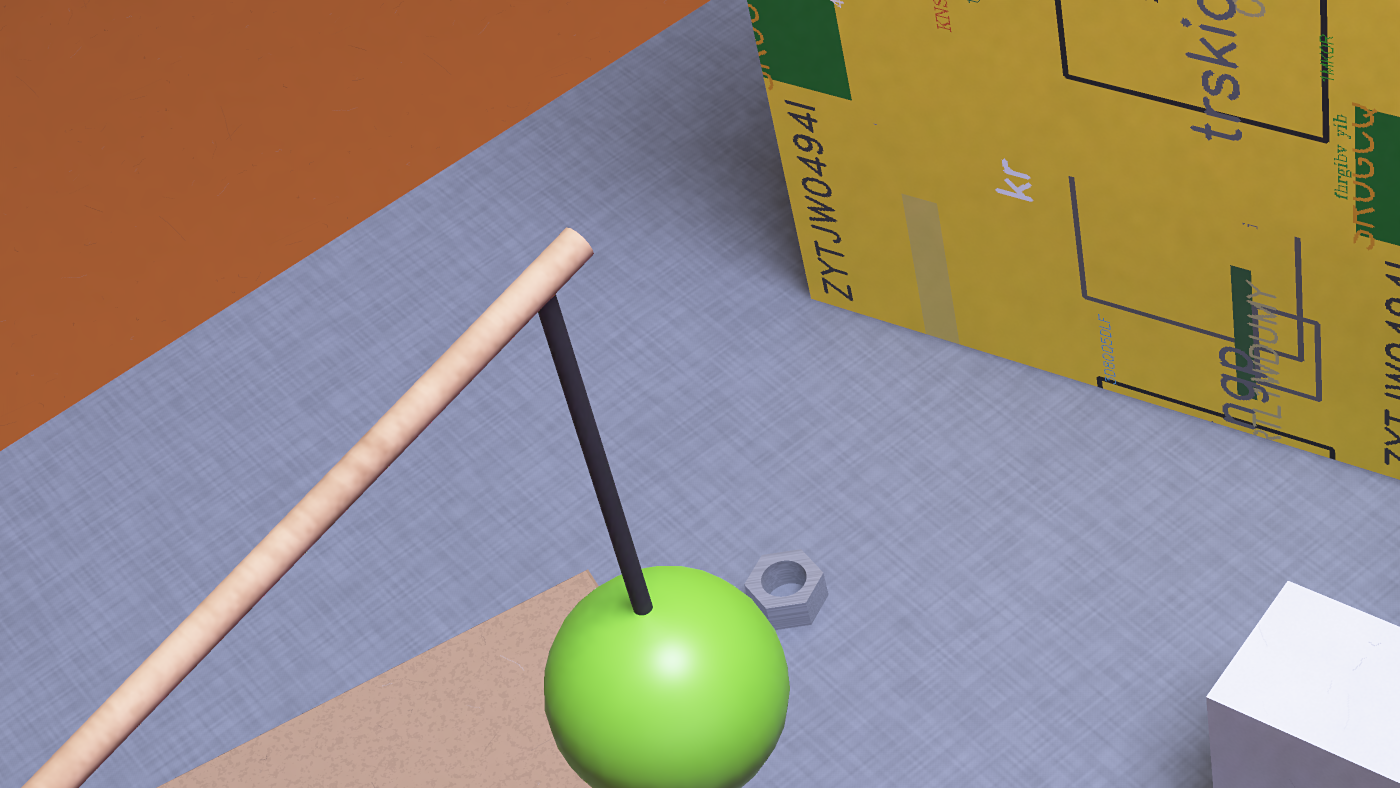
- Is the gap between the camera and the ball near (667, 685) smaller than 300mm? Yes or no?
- no
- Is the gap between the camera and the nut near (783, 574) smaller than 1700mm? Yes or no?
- yes
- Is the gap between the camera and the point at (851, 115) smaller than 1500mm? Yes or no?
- yes
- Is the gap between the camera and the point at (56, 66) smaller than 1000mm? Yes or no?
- no
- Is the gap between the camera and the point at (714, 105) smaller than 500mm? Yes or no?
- no
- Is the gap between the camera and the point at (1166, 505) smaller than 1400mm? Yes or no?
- yes
